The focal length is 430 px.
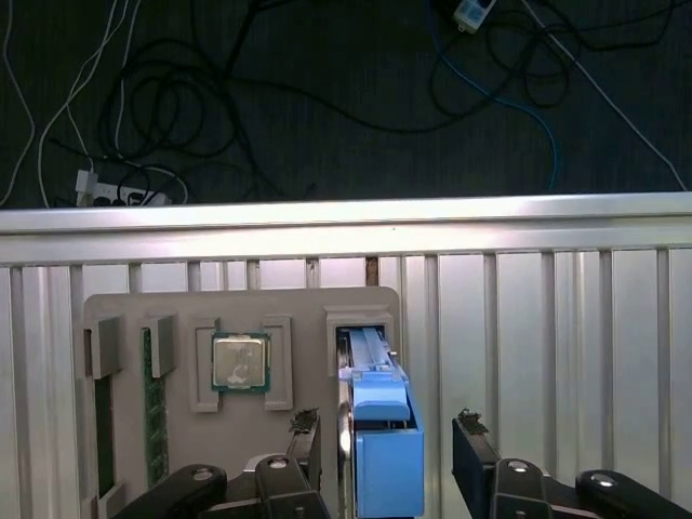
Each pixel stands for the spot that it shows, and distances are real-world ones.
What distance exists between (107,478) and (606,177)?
47.84 inches

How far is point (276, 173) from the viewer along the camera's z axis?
1077mm

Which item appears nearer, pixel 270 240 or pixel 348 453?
pixel 348 453

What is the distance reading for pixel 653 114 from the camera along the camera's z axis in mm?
1087

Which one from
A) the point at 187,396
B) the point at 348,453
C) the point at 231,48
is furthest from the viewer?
the point at 231,48

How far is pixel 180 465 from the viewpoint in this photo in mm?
278

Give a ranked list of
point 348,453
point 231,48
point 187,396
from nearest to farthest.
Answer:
point 348,453
point 187,396
point 231,48

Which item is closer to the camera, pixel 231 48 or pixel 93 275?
pixel 93 275

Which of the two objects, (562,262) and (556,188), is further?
(556,188)

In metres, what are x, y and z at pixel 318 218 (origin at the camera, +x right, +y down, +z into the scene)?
(-0.018, -0.030, 0.284)

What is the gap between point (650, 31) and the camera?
1076mm

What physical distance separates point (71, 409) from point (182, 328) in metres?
0.098

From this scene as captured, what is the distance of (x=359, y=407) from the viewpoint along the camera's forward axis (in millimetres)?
128

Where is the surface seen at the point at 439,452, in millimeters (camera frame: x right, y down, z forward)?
(63, 127, 288)

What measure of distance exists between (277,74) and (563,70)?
727mm

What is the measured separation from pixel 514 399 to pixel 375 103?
3.049ft

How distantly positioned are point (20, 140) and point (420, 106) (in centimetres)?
103.5

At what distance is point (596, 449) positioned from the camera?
289 millimetres

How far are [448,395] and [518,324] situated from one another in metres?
0.067

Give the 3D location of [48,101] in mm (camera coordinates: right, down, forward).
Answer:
(-769, -423, 1092)

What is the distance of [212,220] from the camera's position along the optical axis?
283 mm

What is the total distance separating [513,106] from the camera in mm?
1078

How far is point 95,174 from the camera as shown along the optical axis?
1.087m
